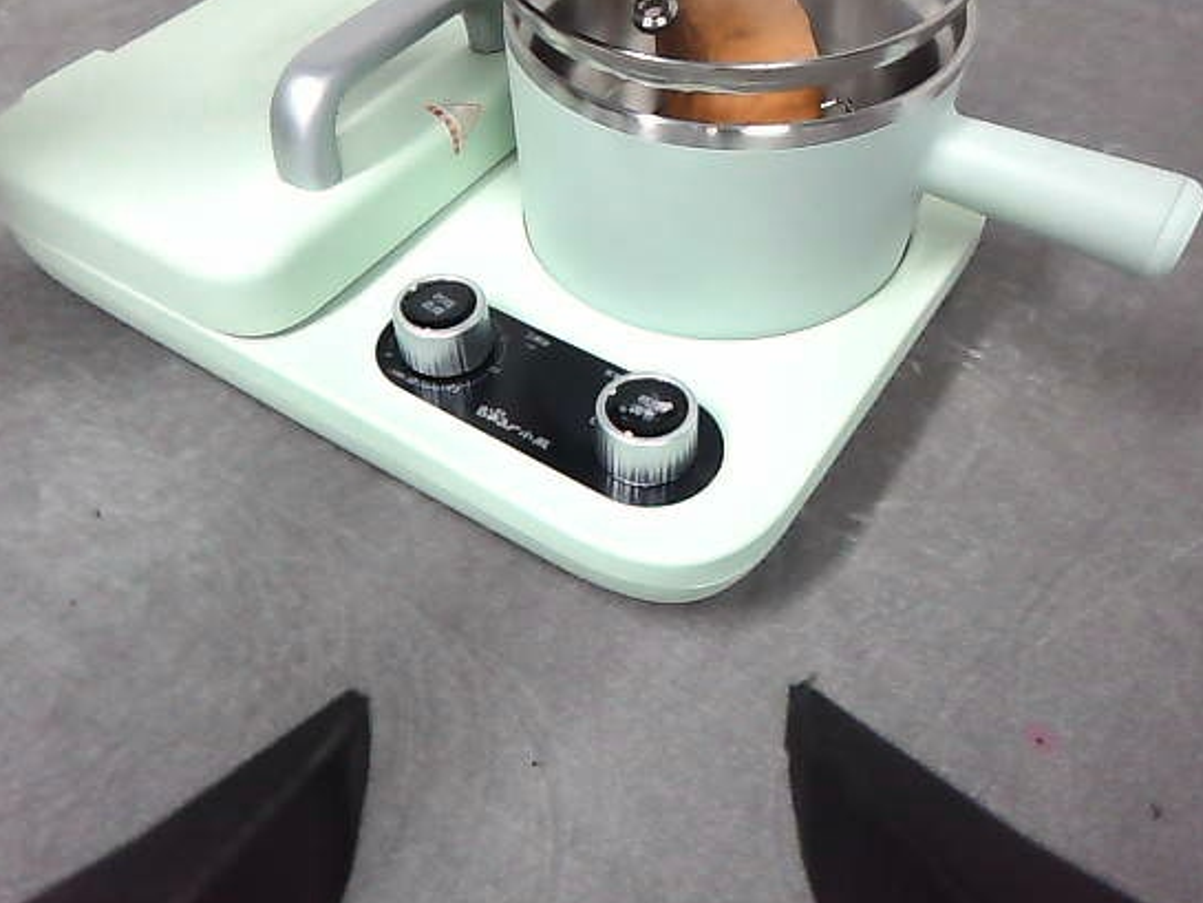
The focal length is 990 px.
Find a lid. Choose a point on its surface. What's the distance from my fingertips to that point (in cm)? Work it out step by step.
Where the fingertips would meet: at (581, 722), depth ~ 12.3 cm
Lid: at (685, 23), depth ~ 34.7 cm
Forward = object depth - fingertip depth = 34.7 - 12.3 = 22.4 cm
Right of the fingertips ~ 3.8 cm
Down from the fingertips ~ -18.9 cm
Straight-line distance = sqrt(forward**2 + right**2 + down**2) = sqrt(22.4**2 + 3.8**2 + (-18.9)**2) = 29.6 cm
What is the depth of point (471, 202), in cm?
40.7
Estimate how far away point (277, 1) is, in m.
0.450
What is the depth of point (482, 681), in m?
0.337
